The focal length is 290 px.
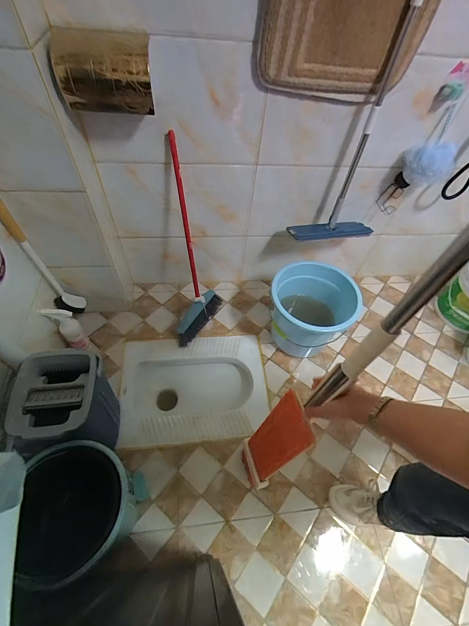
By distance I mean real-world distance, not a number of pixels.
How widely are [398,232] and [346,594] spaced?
4.196 ft

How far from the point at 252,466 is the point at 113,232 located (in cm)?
94.5

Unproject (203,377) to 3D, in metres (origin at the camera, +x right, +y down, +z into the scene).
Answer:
(-0.135, 0.280, 1.249)

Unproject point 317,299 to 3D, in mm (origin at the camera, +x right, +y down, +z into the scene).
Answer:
(346, -55, 1205)

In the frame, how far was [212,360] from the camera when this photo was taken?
1.211 meters

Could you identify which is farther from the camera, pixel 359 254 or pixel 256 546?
pixel 359 254

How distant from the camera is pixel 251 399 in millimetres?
1112

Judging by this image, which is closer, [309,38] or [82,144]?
[309,38]

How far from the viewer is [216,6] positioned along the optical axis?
68.9 centimetres

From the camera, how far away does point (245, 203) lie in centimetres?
106.4

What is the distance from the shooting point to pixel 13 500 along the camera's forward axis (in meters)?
0.150

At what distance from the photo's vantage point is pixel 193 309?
3.885 feet

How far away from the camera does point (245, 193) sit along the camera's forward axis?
1.026 metres

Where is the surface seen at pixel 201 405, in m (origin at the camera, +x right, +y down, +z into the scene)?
(-0.145, 0.403, 1.256)

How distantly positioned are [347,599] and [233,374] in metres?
0.769

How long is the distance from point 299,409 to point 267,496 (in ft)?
1.704

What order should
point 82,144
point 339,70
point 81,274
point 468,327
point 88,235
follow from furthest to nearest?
point 468,327 → point 81,274 → point 88,235 → point 82,144 → point 339,70

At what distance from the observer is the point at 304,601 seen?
792 millimetres

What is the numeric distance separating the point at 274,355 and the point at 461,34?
1070 millimetres

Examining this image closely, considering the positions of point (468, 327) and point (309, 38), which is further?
point (468, 327)

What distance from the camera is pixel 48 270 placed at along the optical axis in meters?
0.991

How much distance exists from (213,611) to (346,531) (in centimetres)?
43.5

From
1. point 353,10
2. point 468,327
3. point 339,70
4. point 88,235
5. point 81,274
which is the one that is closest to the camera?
point 353,10
